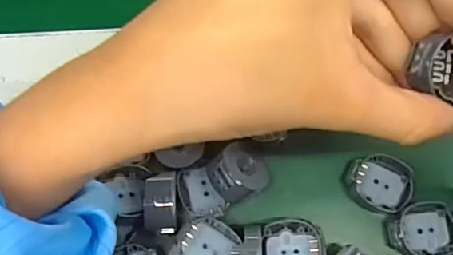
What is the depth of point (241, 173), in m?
0.223
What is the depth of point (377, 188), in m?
0.229
